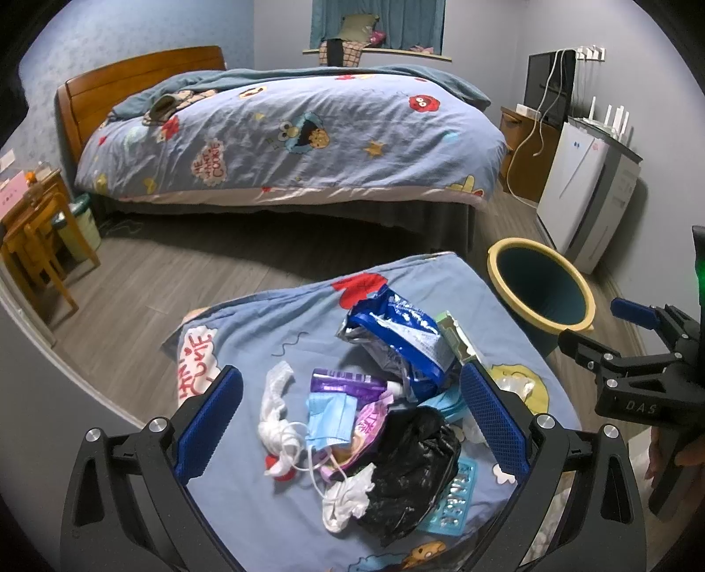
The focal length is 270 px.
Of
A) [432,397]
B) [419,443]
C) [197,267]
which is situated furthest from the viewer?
[197,267]

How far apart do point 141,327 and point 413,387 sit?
2.583 ft

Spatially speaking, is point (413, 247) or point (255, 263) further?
point (413, 247)

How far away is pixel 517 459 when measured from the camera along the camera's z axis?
5.7 cm

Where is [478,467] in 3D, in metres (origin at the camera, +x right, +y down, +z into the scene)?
(0.148, 0.207, 0.243)

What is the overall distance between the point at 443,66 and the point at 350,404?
3.174 metres

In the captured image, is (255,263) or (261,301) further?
(255,263)

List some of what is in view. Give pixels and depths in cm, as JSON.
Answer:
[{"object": "blue cartoon cloth", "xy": [247, 352], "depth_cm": 34.7}, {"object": "black plastic bag", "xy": [410, 467], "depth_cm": 20.4}, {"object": "blue foil packet", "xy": [397, 335], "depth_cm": 30.0}, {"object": "bed", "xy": [300, 132], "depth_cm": 61.4}, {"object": "blue face mask", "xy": [328, 416], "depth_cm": 25.7}]

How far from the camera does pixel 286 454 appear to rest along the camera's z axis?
0.230 meters

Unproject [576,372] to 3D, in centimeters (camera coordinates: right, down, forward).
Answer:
(64.8, 23.8, 55.8)

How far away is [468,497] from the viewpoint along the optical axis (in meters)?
0.211

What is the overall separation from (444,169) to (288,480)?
580 mm

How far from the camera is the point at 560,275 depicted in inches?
19.31

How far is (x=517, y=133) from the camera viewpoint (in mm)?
1106

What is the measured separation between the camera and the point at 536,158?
1.119 m

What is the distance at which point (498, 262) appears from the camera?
0.500 m

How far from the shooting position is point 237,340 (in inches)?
13.87

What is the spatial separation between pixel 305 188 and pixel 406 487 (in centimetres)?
66.7
